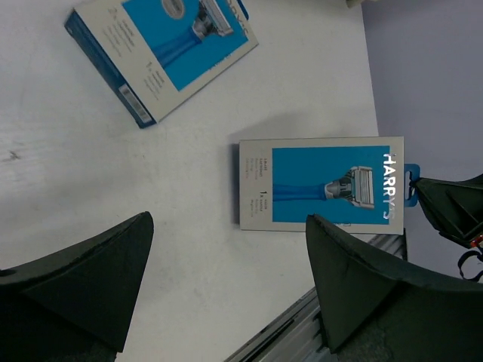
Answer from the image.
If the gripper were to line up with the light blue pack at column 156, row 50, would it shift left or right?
left

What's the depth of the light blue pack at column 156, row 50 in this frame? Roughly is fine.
0.28 meters

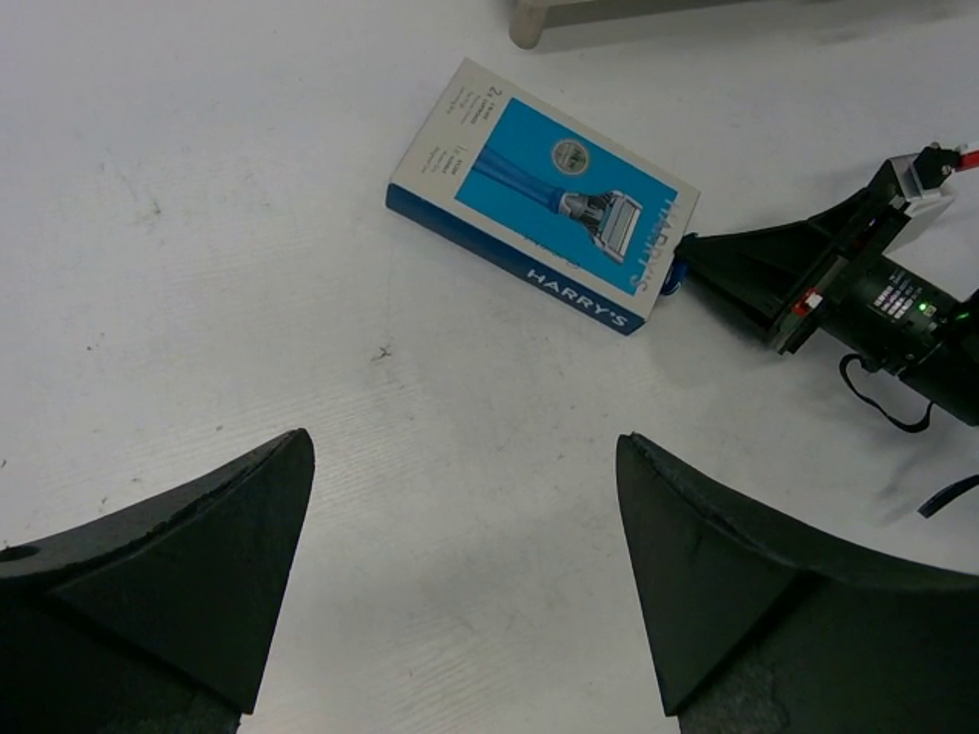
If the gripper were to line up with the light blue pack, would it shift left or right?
right

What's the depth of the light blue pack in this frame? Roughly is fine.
0.39 meters

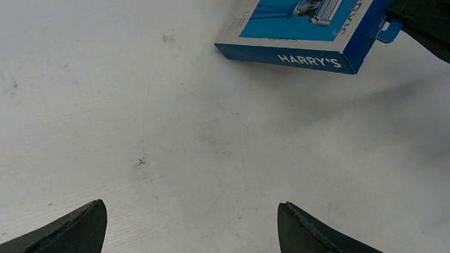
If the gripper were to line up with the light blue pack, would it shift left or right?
right

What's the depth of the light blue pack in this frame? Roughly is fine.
0.33 meters

